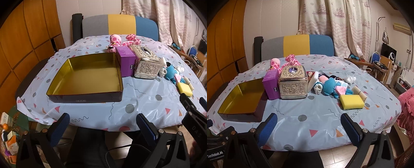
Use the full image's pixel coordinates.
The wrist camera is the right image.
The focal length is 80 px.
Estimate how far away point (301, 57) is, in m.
0.912
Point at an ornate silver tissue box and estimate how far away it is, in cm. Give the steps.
Location: (293, 84)
Endpoints: (278, 82), (308, 82)
Apparent span = 308 - 278 = 30 px
True span ≈ 11.9 cm
Distance = focal length * true span / apparent span = 80 * 11.9 / 30 = 31.7 cm
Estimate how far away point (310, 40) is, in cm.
99.3
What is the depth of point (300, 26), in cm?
100.6
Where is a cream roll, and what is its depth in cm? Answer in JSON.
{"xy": [360, 93], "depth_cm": 32.5}
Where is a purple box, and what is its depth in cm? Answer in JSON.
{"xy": [271, 84], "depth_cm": 30.1}
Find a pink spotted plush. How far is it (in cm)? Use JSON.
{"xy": [289, 60], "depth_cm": 43.3}
